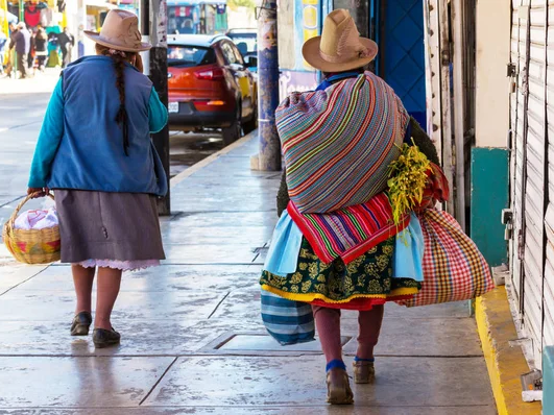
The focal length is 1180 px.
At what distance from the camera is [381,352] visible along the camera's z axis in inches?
233

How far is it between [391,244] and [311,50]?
3.05 ft

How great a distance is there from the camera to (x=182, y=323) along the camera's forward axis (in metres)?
6.57

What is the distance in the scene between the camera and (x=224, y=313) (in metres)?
6.83

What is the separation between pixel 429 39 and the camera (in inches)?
279

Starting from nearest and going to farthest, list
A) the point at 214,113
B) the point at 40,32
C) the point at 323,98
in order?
the point at 323,98, the point at 214,113, the point at 40,32

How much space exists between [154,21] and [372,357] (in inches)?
226

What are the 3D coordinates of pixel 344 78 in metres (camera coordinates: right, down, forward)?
(0.29, -0.55, 5.03)

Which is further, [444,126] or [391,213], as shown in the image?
[444,126]

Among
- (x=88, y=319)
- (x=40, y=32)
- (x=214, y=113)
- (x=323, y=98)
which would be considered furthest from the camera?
(x=40, y=32)

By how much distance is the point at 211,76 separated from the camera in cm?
1768

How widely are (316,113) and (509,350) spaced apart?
1.41 metres

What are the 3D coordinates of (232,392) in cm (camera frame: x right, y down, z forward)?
(-20, 82, 525)

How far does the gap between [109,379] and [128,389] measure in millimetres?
208

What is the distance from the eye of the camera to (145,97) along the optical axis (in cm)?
608

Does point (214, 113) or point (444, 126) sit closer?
point (444, 126)

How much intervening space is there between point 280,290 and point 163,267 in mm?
3358

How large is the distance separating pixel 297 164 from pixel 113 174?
1.43m

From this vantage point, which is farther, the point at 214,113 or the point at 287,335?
the point at 214,113

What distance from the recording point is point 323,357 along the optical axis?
585 centimetres

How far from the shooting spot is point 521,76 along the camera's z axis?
5.79 metres

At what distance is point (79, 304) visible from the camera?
633 centimetres

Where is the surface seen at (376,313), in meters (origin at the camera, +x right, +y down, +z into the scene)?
(0.44, 0.47, 5.26)
